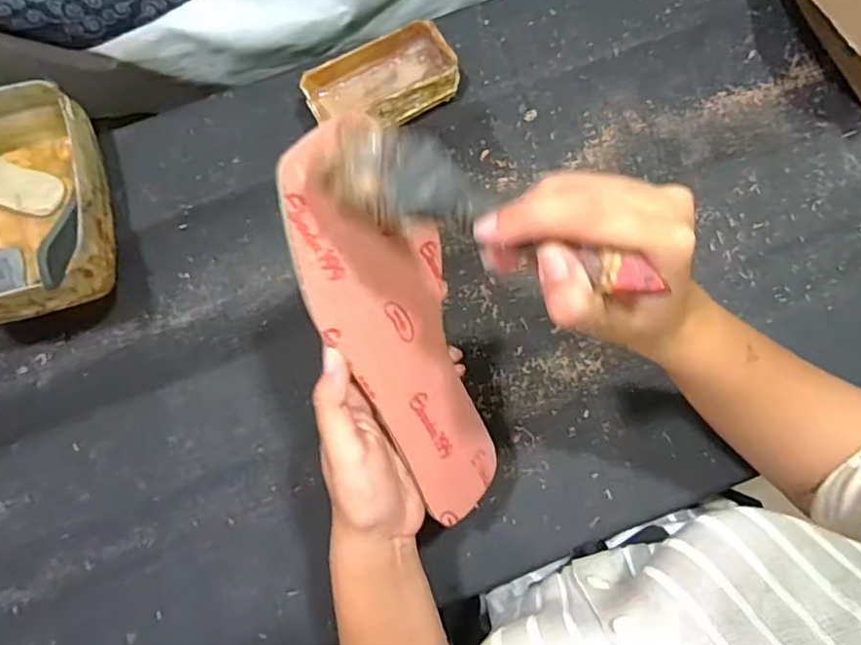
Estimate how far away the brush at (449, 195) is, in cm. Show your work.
Edge pixels: (328, 182), (665, 284)
Real size across the view ≈ 14.3 cm
Size in pixels = √((665 - 328)² + (284 - 182)²) = 352 px
Focal length ≈ 620 px
Depth = focal length × real size / size in pixels = 620 × 14.3 / 352 = 25.2 cm
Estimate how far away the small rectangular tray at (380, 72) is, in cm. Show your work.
Edge pixels: (313, 117), (455, 52)
Real size across the view ≈ 13.6 cm
Size in pixels = √((455 - 313)² + (117 - 52)²) = 156 px
Depth = focal length × real size / size in pixels = 620 × 13.6 / 156 = 54.1 cm
